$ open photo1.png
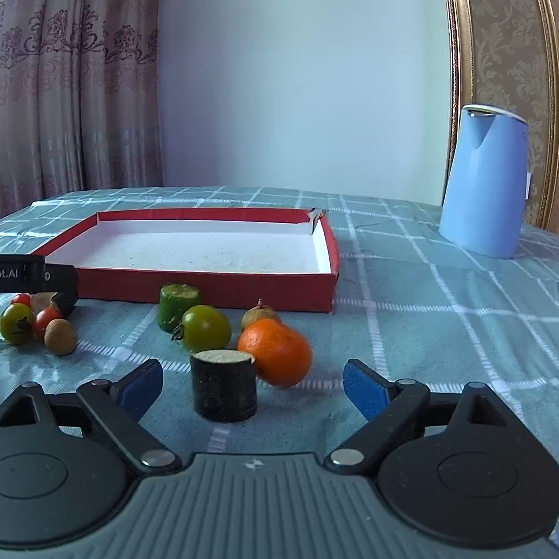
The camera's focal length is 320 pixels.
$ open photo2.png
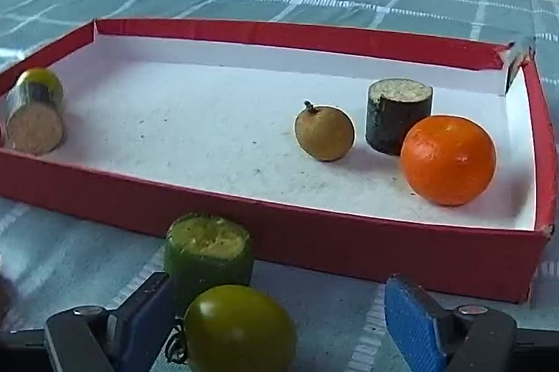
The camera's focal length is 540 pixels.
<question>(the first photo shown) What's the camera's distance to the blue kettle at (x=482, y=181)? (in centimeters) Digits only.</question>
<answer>36.7</answer>
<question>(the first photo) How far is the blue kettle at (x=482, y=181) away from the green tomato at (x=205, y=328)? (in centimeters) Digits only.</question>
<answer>44.3</answer>
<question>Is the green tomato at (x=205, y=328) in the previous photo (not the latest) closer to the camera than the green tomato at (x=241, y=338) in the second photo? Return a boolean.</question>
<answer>false</answer>
